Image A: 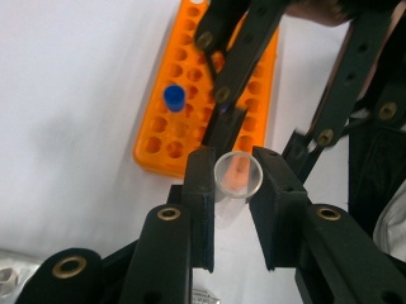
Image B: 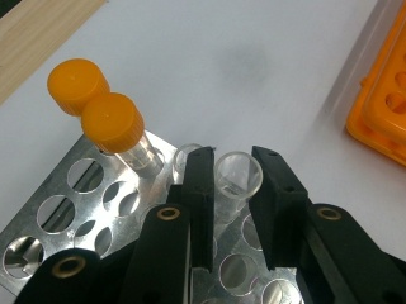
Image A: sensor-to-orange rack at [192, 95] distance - 0.30 m.
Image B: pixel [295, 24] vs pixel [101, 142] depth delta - 0.18 m.
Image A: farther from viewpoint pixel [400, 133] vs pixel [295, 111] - Pixel [400, 133].
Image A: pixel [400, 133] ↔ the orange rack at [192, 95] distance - 0.39 m.
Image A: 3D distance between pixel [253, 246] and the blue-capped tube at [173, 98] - 0.18 m.
